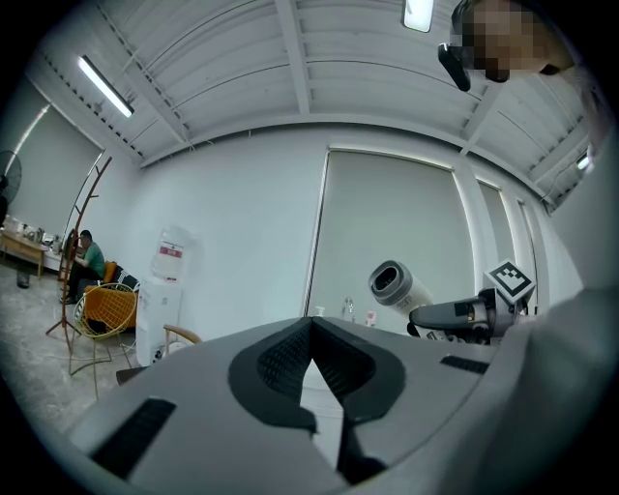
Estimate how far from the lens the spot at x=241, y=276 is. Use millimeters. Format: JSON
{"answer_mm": 1034}
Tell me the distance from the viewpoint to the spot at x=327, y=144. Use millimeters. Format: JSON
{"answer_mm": 1310}
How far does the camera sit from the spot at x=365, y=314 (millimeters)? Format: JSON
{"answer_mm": 1005}
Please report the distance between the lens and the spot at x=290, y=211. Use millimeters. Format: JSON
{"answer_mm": 1128}
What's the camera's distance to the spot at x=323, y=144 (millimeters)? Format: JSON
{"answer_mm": 1305}
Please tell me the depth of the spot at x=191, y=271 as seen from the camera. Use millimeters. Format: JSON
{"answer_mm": 1105}
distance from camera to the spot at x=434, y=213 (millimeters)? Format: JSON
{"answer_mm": 1141}
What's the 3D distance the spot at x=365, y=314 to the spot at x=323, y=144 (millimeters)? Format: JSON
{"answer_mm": 1611}
